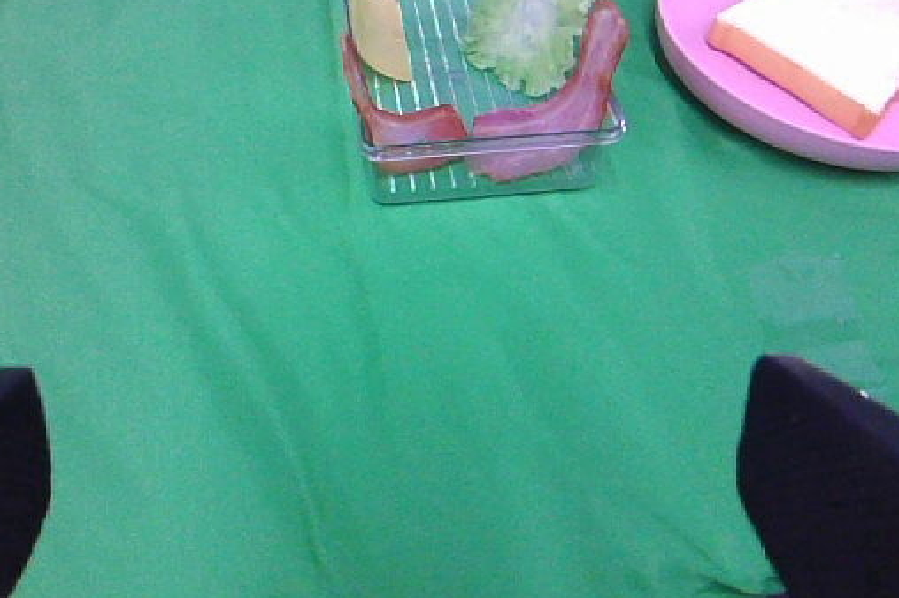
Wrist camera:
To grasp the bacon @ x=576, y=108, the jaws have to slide right.
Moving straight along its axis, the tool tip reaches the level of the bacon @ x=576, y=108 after 36 centimeters.
